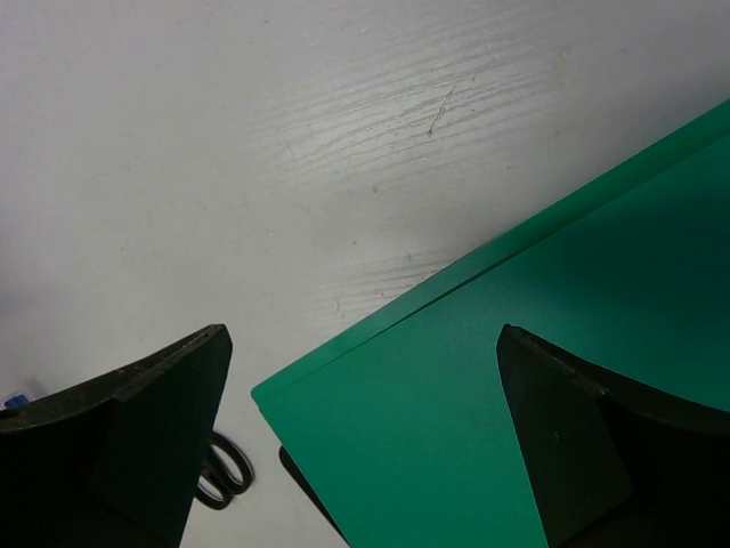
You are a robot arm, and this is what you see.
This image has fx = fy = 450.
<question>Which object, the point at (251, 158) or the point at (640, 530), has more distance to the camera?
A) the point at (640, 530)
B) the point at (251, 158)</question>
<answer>B</answer>
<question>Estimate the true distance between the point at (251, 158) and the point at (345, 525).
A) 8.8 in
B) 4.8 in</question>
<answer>A</answer>
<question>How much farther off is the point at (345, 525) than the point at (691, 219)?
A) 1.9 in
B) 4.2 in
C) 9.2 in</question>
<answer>B</answer>
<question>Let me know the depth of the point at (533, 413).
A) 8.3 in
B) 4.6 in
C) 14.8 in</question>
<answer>B</answer>
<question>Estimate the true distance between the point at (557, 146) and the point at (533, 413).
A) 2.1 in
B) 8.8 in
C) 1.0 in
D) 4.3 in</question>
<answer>D</answer>
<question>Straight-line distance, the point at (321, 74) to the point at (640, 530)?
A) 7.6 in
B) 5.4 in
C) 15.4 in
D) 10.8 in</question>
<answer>A</answer>
